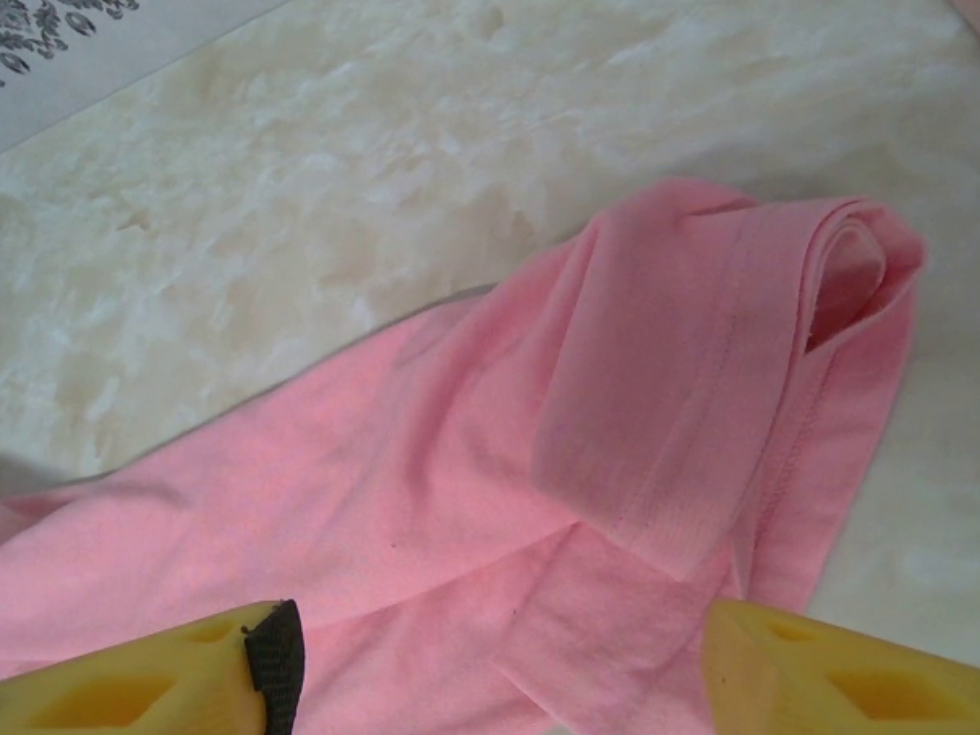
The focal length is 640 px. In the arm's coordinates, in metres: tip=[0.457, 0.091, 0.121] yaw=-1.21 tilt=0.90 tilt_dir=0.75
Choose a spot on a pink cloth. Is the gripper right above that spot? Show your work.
Pink cloth: pixel (502, 502)
Where the gripper would land: (650, 631)
Gap right in the image ≈ -0.040 m
Gap up in the image ≈ 0.038 m
Image right, in the arm's axes = (cos(yaw), sin(yaw)) = (cos(-1.21), sin(-1.21)) = (0.353, -0.936)
Image up, in the arm's axes = (-sin(yaw), cos(yaw)) = (0.936, 0.353)
Move = gap right · image right + gap up · image up = -0.040 · (0.353, -0.936) + 0.038 · (0.936, 0.353) = (0.021, 0.051) m
Target = tip + move = (0.457, 0.091) + (0.021, 0.051) = (0.478, 0.142) m
Distance to move = √(0.021² + 0.051²) = 0.055 m
Lined up (within 0.02 m)? 0.055 ≥ 0.02, so no
